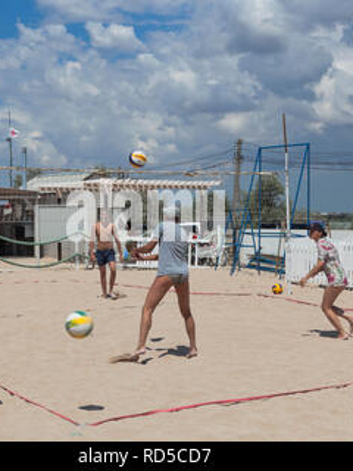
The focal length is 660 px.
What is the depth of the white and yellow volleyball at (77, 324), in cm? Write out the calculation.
Endpoints: (64, 324), (93, 324)
Actual size ~ 26.2 cm
Size in the image = 93 - 64 = 29 px
Depth = focal length * actual size / size in the image = 660 * 26.2 / 29 = 596.3 cm
